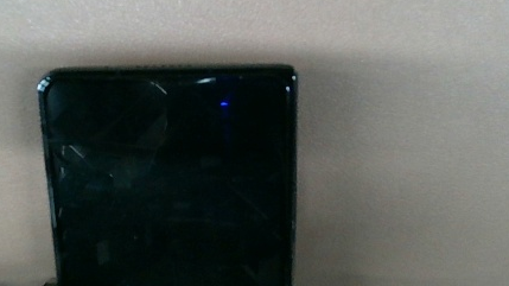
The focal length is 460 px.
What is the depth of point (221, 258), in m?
0.13
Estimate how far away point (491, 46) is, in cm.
13.9
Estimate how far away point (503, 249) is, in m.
0.16
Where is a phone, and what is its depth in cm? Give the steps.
Location: (171, 159)
Edges: (53, 237), (293, 237)
Span in the image = 293 - 53 = 240 px
Actual span ≈ 6.9 cm
Distance = focal length × actual span / span in the image = 460 × 6.9 / 240 = 13.2 cm
